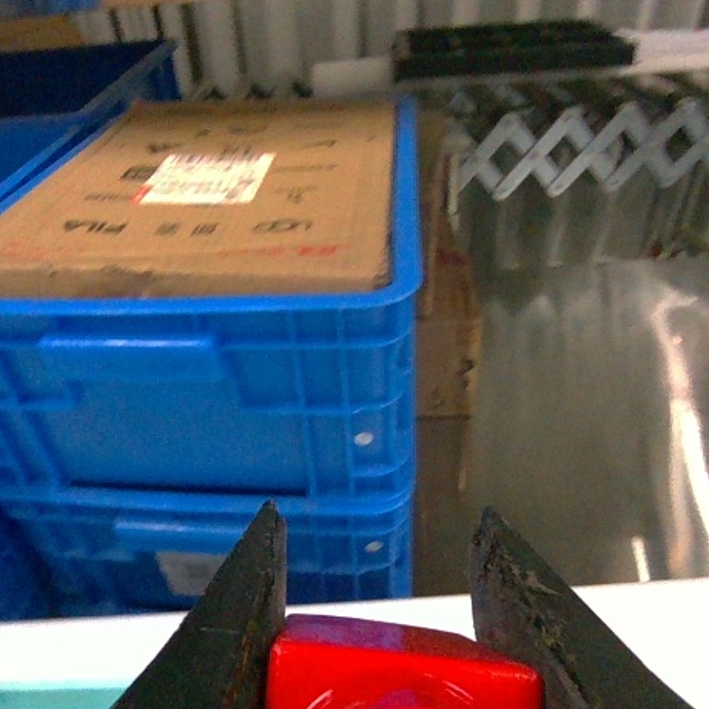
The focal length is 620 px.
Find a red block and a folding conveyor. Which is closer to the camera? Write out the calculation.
Red block: pixel (395, 688), depth ≈ 7.2 cm
Folding conveyor: pixel (589, 145), depth ≈ 116.3 cm
Depths: 7.2 < 116.3
Closer: red block
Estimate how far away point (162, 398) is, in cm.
38.2
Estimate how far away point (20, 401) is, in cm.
39.5
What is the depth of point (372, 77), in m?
1.32
